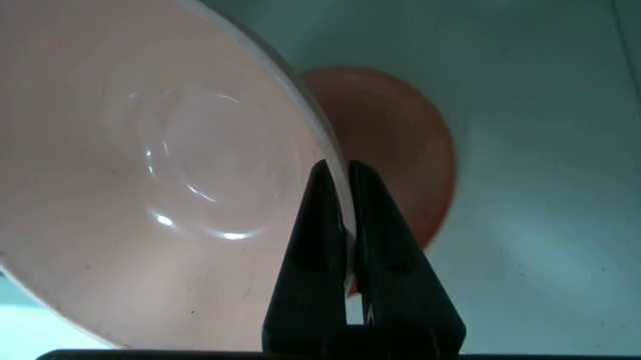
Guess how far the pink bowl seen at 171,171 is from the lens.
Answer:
about 18.9 centimetres
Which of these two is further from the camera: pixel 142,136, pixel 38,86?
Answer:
pixel 142,136
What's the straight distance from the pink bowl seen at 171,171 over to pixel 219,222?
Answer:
about 4.1 centimetres
